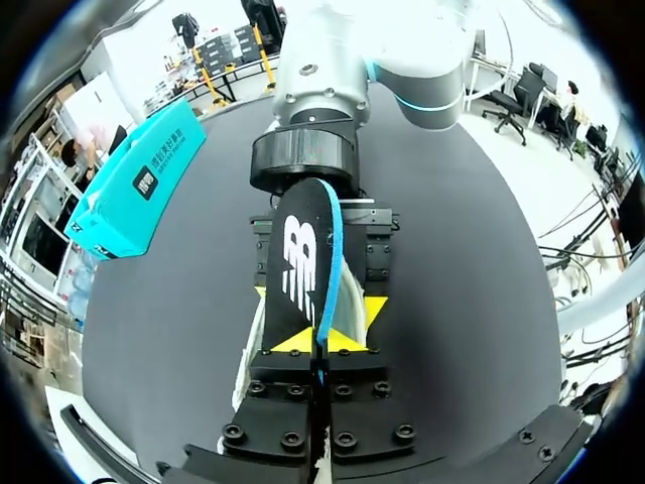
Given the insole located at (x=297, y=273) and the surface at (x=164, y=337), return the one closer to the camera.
insole located at (x=297, y=273)

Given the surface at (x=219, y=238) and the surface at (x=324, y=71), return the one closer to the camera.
surface at (x=324, y=71)

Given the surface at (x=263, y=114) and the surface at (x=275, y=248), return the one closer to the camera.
surface at (x=275, y=248)

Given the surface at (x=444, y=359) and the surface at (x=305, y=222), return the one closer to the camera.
surface at (x=305, y=222)

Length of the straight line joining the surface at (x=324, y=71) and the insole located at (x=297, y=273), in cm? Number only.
16.8

